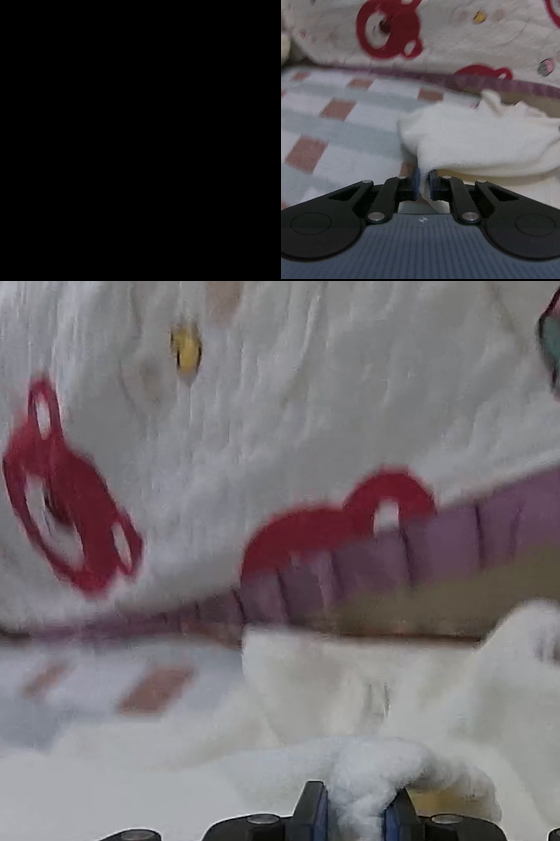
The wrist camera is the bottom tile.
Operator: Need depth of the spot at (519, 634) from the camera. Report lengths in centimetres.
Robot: about 30.0 cm
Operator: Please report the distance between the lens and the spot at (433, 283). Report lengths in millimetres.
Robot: about 294 mm
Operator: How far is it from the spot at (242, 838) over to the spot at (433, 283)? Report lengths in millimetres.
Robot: about 305 mm
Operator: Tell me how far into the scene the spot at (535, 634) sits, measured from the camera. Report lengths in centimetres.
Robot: about 26.3 cm
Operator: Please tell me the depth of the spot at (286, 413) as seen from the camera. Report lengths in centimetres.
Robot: about 38.9 cm
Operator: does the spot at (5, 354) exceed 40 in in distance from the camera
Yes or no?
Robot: no
